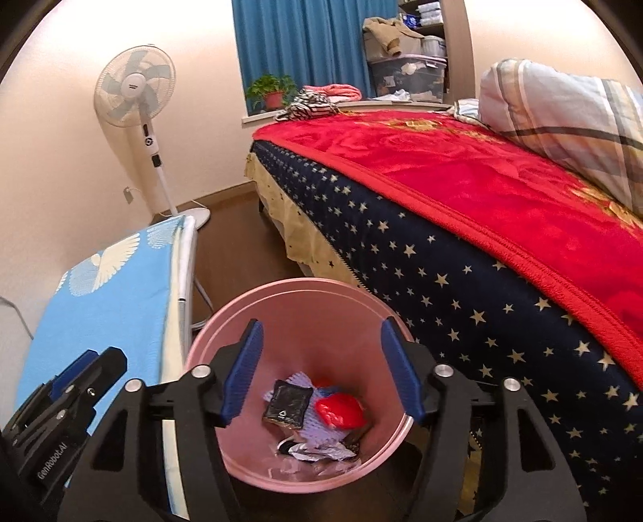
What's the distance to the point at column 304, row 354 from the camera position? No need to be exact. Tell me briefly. The point at column 304, row 354 appears at a camera distance of 39 centimeters.
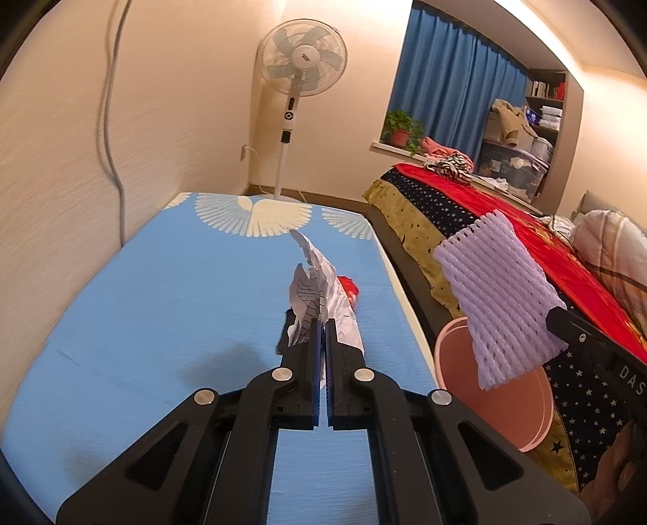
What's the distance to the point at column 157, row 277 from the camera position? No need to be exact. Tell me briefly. The point at column 157, row 277 appears at a camera distance of 29 centimeters.
